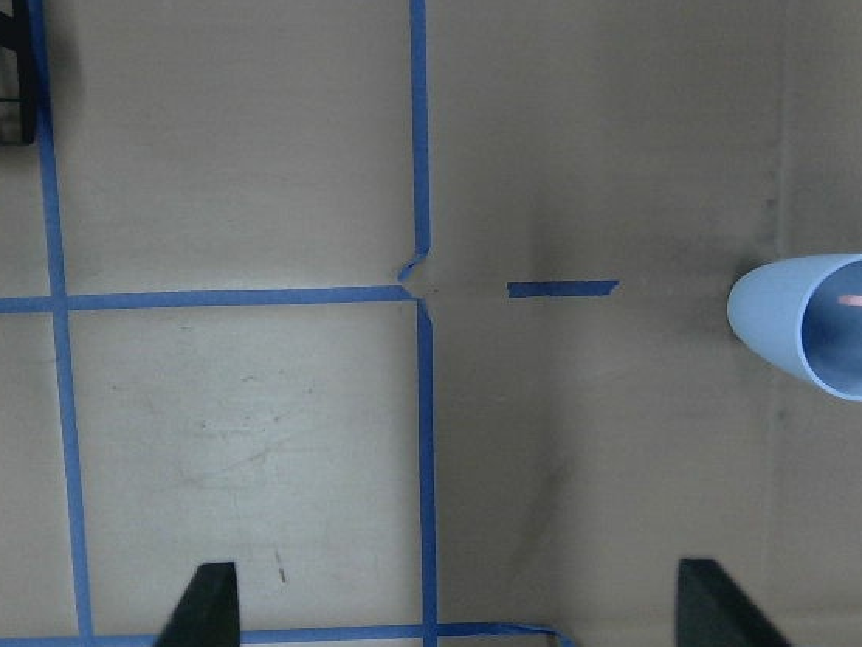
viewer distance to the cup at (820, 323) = 46.5 cm
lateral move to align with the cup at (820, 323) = 25.7 cm right
